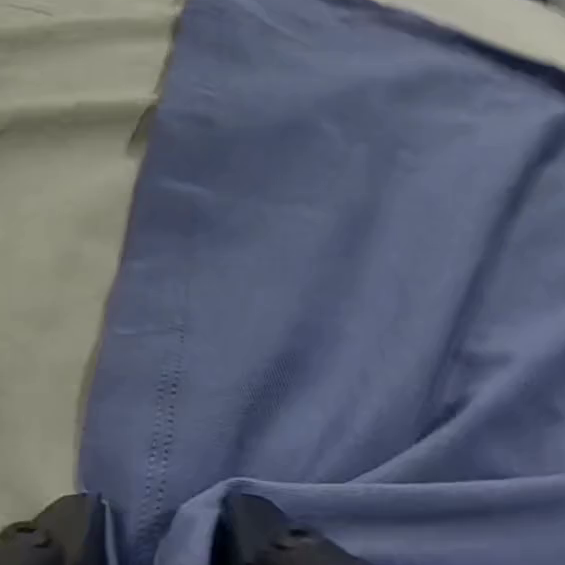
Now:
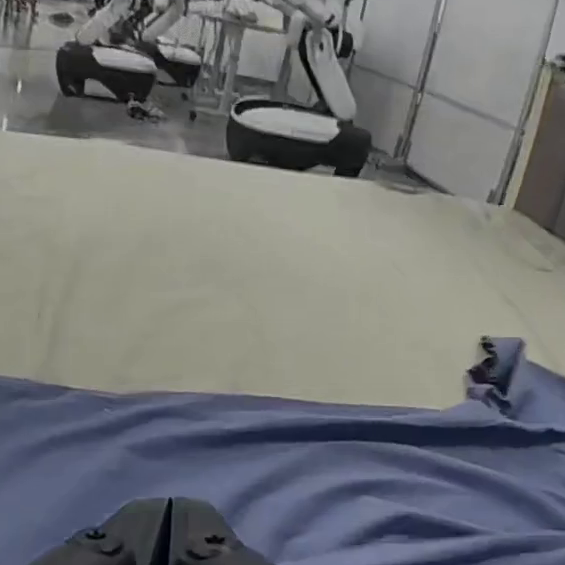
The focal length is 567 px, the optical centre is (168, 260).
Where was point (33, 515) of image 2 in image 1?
[334, 81]
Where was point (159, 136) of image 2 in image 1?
out of view
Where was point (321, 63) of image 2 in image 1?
out of view
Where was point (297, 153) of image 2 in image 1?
out of view
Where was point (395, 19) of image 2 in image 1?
out of view
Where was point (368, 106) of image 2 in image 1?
out of view
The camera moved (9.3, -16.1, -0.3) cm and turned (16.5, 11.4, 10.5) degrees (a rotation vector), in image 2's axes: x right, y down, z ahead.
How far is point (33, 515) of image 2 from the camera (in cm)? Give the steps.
Same point in image 1: (334, 81)
Lens distortion: too large to triangulate
Estimated depth ≈ 29.4 cm
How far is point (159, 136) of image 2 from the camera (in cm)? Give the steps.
Same point in image 1: out of view, so can't triangulate
Estimated depth ≈ 329.3 cm
